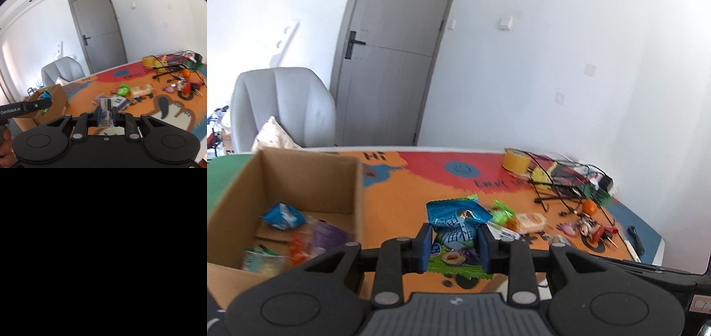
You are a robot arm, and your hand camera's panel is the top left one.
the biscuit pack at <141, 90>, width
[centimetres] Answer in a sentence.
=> The real width of the biscuit pack at <141, 90> is roughly 3.8 centimetres.
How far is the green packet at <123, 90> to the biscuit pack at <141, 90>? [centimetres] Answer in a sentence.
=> The actual distance between the green packet at <123, 90> and the biscuit pack at <141, 90> is close to 6.7 centimetres.
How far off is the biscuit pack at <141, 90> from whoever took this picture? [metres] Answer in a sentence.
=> In camera coordinates, the biscuit pack at <141, 90> has a depth of 0.317 metres.
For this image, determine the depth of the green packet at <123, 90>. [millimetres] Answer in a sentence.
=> The camera is separated from the green packet at <123, 90> by 341 millimetres.
